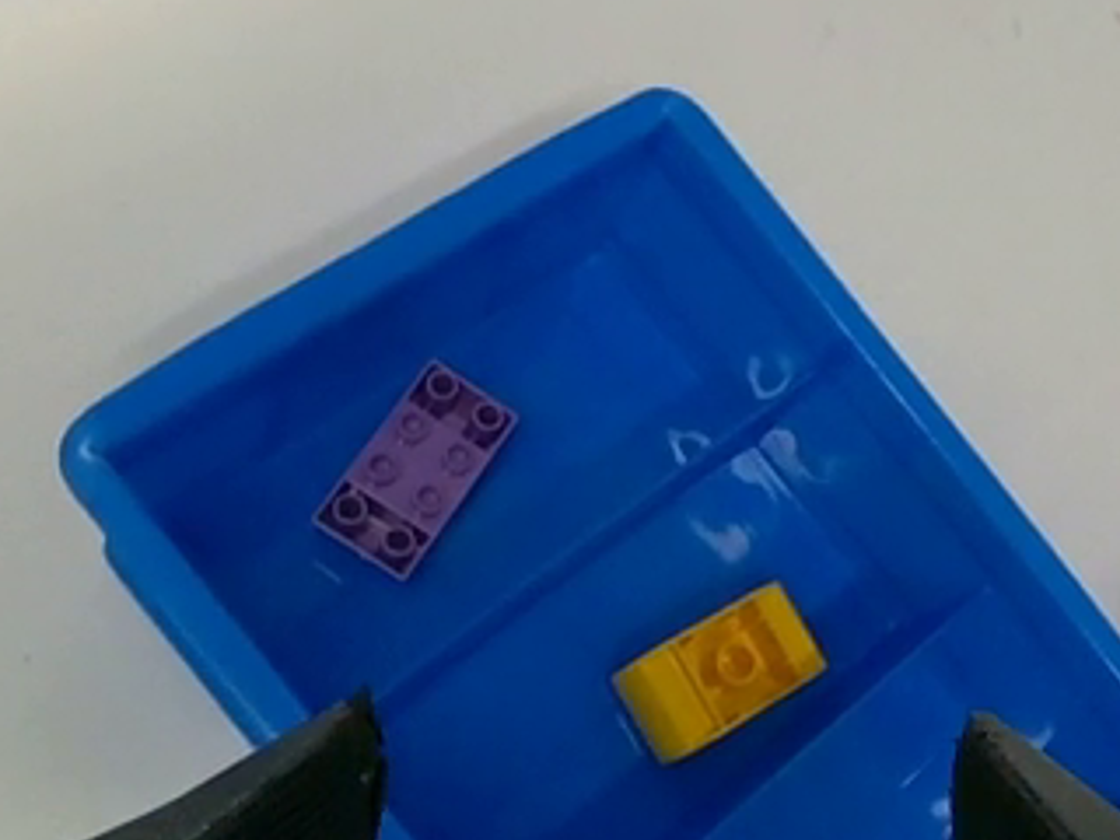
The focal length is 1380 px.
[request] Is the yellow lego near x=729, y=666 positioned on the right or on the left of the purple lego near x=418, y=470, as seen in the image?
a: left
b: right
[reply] b
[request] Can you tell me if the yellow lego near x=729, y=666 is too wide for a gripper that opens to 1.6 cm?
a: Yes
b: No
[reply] a
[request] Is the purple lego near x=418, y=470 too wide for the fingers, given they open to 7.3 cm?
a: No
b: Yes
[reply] a
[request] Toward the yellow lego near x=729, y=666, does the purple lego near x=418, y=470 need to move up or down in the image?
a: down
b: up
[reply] a
